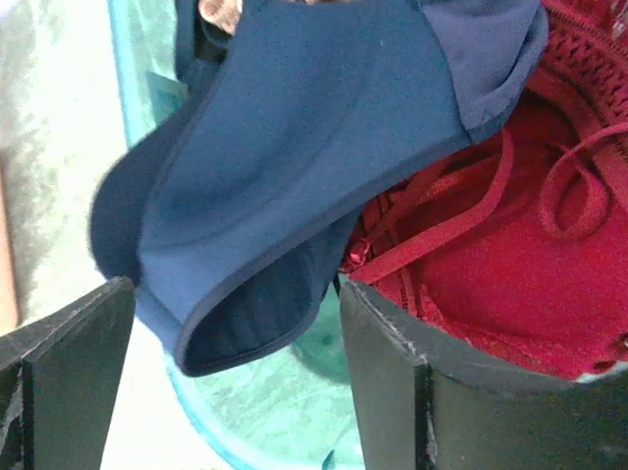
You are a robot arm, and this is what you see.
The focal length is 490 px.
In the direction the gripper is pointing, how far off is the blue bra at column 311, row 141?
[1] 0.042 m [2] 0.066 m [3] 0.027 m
2
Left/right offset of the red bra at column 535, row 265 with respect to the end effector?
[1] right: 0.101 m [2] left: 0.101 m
1
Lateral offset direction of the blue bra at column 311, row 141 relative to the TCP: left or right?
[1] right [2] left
1
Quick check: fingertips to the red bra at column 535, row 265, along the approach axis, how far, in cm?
1.5 cm
